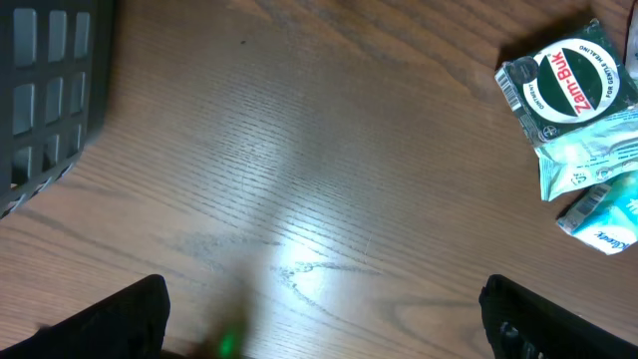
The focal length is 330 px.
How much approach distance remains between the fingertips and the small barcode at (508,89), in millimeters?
165 mm
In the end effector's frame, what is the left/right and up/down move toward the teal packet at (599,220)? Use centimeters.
22.5 cm right, 7.1 cm down
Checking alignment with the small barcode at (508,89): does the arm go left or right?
right
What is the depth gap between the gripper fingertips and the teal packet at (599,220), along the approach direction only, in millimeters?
147 mm
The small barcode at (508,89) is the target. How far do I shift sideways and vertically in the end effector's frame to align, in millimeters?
135 mm right, 30 mm up
